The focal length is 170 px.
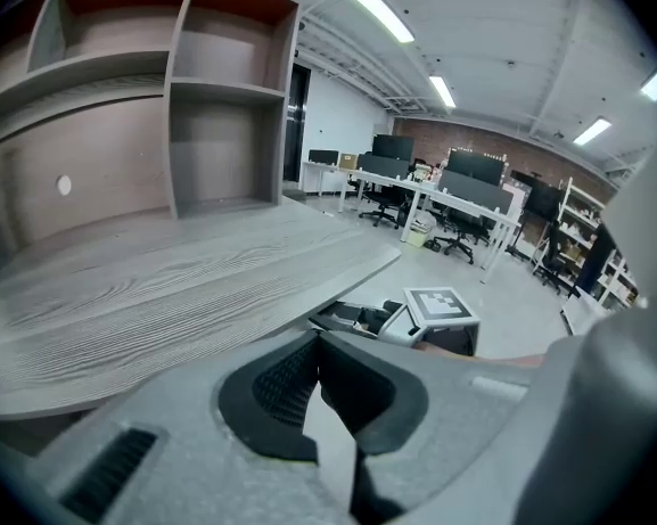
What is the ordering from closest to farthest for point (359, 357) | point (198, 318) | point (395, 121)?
1. point (359, 357)
2. point (198, 318)
3. point (395, 121)

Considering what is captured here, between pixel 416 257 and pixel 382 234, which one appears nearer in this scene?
pixel 416 257

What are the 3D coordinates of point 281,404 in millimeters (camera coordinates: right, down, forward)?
(-23, 75, 75)

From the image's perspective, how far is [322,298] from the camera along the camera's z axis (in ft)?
0.571

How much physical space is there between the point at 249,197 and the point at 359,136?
4445mm

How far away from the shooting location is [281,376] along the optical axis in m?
0.077

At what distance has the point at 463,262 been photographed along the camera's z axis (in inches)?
81.99

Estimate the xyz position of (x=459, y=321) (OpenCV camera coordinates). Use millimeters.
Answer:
(121, 56, 136)

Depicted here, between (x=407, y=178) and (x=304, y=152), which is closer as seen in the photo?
(x=407, y=178)

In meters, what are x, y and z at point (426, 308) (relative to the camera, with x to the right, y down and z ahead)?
(0.097, 0.046, 0.158)

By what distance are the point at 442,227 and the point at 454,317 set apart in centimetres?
388.1

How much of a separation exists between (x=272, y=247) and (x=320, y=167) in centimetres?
326.7

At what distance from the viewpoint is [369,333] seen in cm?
17.2

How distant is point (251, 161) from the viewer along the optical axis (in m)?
0.419

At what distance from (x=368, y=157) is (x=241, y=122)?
7.670 ft

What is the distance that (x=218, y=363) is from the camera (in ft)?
0.220

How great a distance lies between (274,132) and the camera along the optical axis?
0.351m

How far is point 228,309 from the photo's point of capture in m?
0.141

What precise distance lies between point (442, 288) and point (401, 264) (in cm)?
169.5

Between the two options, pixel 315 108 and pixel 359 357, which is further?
pixel 315 108

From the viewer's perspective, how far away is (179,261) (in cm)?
17.8

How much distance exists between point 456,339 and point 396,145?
2553 mm

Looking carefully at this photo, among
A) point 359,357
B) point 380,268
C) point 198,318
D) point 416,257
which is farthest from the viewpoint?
point 416,257
